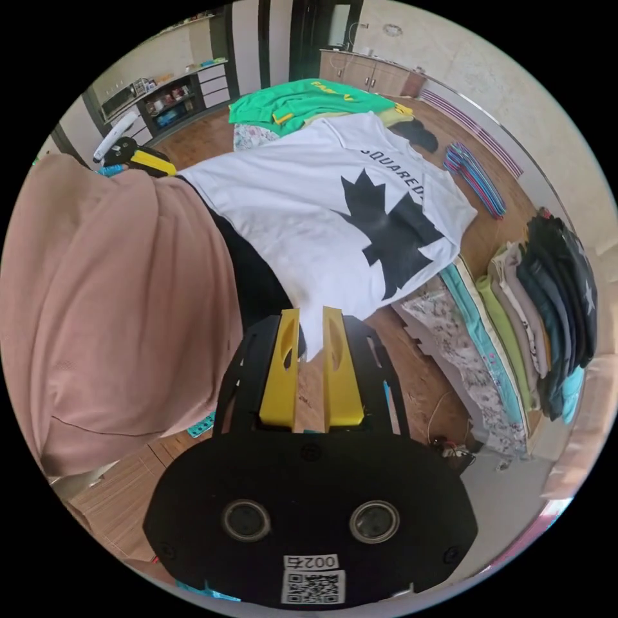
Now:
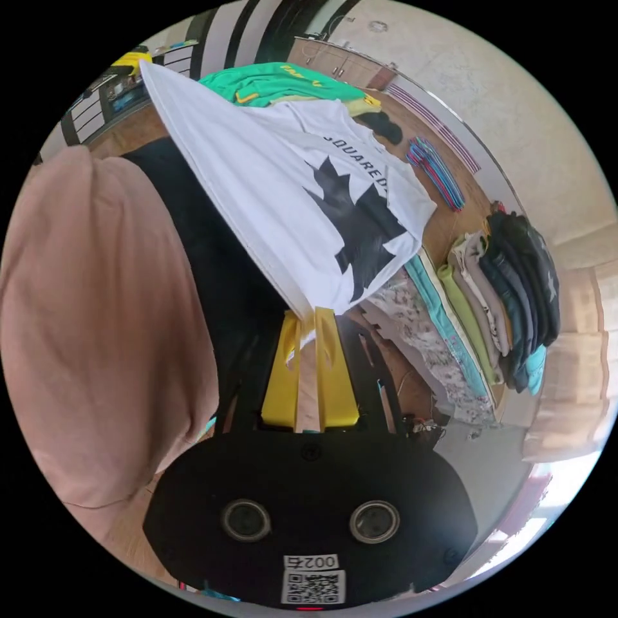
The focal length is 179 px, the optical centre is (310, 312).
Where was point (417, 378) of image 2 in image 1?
[455, 399]
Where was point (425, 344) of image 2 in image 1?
[463, 361]
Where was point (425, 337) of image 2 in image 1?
[464, 353]
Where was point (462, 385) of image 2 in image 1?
[498, 409]
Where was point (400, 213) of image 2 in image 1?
[437, 219]
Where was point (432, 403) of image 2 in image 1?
[467, 428]
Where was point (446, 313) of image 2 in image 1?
[485, 328]
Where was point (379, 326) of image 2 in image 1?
[420, 340]
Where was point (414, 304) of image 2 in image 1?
[452, 317]
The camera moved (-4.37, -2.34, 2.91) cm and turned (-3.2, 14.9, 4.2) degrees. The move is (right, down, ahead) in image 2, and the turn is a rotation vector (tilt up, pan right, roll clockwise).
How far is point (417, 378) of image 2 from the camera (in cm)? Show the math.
In image 1: (455, 399)
Lens distortion: too large to triangulate
Depth ≈ 152.2 cm
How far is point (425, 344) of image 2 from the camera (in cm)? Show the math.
In image 1: (463, 361)
Lens distortion: too large to triangulate
Depth ≈ 87.9 cm
